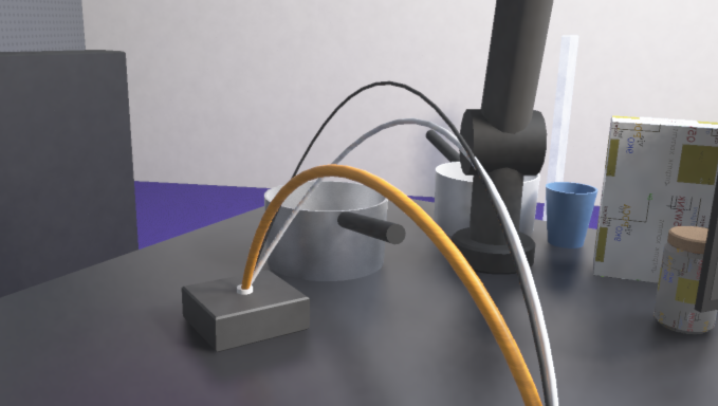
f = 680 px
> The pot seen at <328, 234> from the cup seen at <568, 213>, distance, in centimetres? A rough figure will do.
39
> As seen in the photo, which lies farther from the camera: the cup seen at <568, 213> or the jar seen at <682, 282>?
cup
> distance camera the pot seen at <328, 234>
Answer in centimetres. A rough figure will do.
87
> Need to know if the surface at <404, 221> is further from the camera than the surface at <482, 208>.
Yep.
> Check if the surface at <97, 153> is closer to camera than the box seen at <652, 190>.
Nope.
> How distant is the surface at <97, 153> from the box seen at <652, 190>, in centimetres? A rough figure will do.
143
